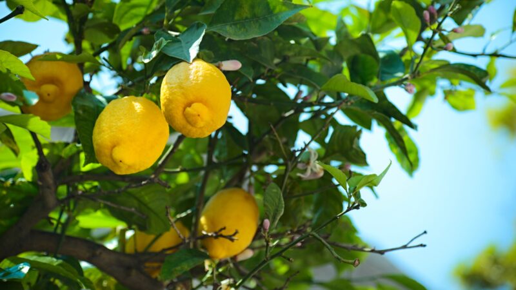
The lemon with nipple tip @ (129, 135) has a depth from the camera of 33.2 inches.
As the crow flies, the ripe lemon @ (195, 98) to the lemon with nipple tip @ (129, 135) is 2.9 inches.
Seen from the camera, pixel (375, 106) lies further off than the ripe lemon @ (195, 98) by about 9.0 inches.
